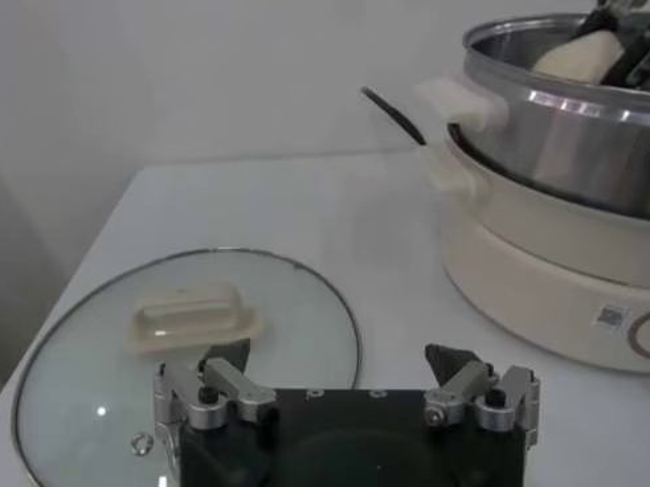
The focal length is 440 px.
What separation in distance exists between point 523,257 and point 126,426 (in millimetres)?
324

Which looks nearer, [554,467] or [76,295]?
[554,467]

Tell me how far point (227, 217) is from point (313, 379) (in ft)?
0.89

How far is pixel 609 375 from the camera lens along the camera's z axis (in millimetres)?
360

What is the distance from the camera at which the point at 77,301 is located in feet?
1.38

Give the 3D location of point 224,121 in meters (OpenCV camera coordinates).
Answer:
(-0.146, -0.177, 0.632)

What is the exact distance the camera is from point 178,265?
1.513 feet

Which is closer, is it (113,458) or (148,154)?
(113,458)

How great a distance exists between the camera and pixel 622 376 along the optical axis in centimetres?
35.9

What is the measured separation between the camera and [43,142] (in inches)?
24.10

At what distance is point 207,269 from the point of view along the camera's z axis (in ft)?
1.49

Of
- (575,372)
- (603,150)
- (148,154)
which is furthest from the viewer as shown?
(148,154)

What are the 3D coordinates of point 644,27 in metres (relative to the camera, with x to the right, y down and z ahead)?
(0.230, -0.156, 0.322)

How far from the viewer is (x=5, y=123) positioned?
59.1 centimetres

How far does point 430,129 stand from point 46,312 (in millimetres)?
740

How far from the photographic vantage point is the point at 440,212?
56.5 centimetres

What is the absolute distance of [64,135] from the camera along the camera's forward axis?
2.003 feet

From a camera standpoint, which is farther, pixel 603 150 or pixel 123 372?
pixel 123 372

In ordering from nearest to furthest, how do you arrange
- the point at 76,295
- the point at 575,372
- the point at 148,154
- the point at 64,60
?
the point at 575,372 < the point at 76,295 < the point at 64,60 < the point at 148,154

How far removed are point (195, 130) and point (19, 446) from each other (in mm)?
459

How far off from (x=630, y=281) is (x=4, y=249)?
32.80 inches

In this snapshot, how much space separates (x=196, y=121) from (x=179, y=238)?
20.7 cm

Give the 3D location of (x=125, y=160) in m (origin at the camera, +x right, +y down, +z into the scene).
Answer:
(-0.298, -0.123, 0.644)
